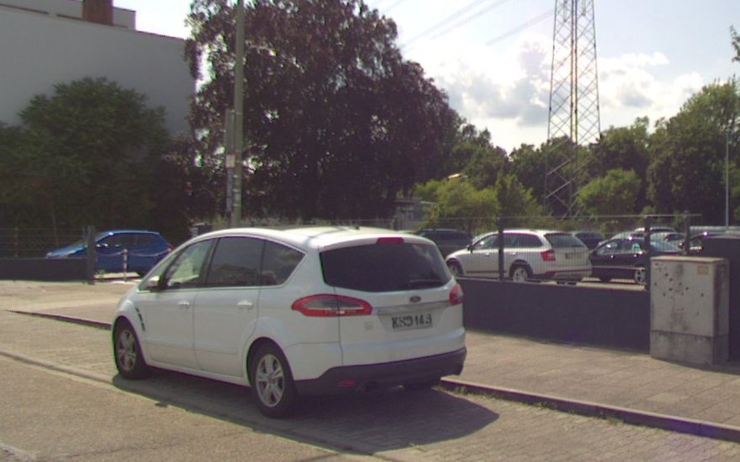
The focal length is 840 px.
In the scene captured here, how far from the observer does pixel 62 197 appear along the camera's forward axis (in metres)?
43.5

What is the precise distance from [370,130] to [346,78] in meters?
6.29

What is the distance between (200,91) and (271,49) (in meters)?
4.52

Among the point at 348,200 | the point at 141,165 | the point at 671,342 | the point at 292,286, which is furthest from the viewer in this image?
the point at 141,165

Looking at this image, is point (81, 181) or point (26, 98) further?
point (26, 98)

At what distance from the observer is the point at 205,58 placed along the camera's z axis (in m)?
43.5

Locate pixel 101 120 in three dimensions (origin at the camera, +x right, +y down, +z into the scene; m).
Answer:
(-13.11, -5.40, 45.14)

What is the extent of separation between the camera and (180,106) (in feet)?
166

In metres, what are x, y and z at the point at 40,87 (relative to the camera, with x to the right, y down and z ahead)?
(-16.29, -7.10, 46.24)

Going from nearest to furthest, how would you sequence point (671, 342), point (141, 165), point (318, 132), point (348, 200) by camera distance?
point (671, 342) → point (318, 132) → point (348, 200) → point (141, 165)

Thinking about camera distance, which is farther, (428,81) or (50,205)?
(50,205)

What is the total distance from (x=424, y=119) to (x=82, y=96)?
696 inches

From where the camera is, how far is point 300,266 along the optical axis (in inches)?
288

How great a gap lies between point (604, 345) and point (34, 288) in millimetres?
19151

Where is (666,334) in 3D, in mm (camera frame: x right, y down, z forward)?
(3155, 1091, 8649)

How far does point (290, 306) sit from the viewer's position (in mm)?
7258

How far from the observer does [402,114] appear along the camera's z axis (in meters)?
40.5

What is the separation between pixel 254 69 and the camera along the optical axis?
42.1 meters

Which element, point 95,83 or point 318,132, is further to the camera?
point 95,83

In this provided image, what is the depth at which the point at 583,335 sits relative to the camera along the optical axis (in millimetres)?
10044

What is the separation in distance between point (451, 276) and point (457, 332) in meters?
0.52

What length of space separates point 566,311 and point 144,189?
38514 mm

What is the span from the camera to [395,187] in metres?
44.9
